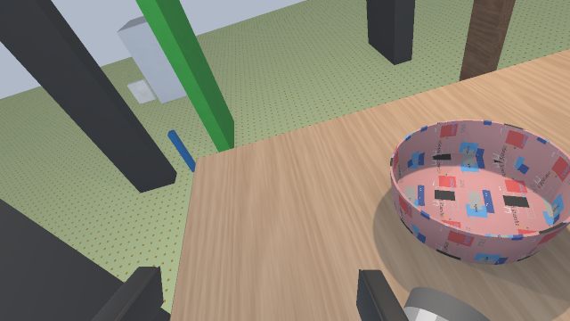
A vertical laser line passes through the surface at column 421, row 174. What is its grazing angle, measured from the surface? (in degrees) 90
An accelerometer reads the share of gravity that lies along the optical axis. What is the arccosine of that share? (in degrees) 49
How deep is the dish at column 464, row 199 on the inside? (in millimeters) 42
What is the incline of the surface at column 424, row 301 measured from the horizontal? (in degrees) 36
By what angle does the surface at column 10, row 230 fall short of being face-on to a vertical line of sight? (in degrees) 90
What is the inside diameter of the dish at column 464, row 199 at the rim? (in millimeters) 132
